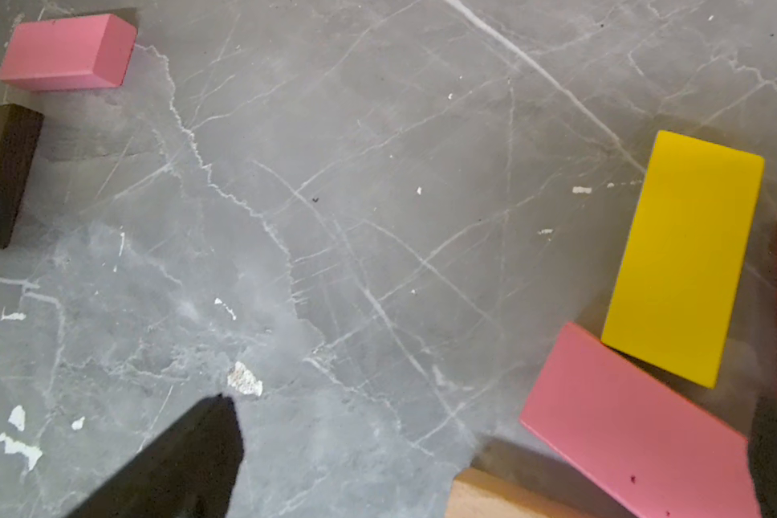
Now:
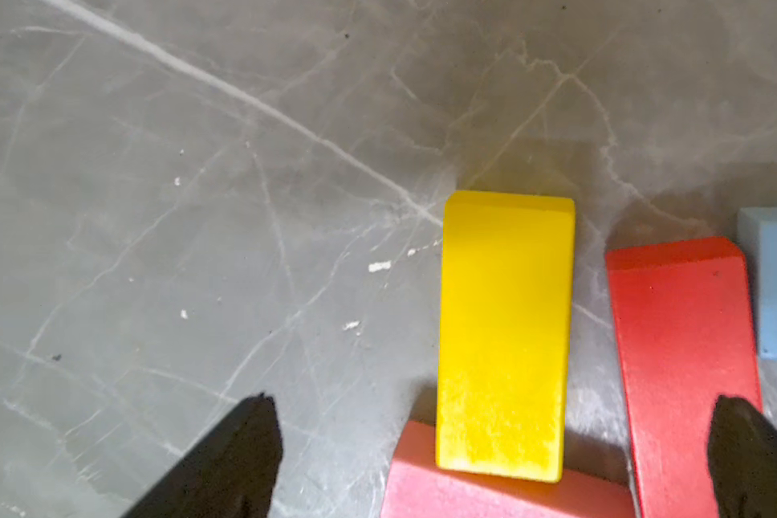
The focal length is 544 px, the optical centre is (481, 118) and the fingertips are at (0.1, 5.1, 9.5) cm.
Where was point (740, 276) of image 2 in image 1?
out of view
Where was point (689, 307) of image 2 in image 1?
out of view
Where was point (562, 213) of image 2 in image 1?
[753, 165]
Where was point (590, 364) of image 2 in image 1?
[749, 318]
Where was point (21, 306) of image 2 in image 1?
[307, 157]
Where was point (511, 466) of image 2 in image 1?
[671, 362]
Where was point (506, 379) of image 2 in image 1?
[679, 290]
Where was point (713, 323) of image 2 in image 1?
out of view
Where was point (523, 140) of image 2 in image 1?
[722, 120]
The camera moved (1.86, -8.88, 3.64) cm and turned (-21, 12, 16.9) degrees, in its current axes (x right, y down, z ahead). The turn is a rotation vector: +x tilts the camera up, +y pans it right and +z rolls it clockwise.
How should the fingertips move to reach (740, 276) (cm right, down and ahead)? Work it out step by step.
Same point in image 1: out of view, so can't triangulate
Depth ≈ 12.2 cm
Right of the camera ≈ 5.8 cm
Down from the camera ≈ 3.3 cm
From the fingertips = (right, down, depth) - fingertips = (5.8, 3.3, 12.2) - (0.1, 5.1, 9.5) = (5.7, -1.8, 2.7) cm
Between the fingers? no
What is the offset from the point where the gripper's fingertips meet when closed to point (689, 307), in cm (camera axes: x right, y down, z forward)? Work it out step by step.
Same point in image 1: out of view, so can't triangulate
Depth ≈ 12.3 cm
Right of the camera ≈ 4.7 cm
Down from the camera ≈ 4.0 cm
From the fingertips = (right, down, depth) - fingertips = (4.7, 4.0, 12.3) - (0.1, 5.1, 9.5) = (4.6, -1.1, 2.8) cm
Between the fingers? no
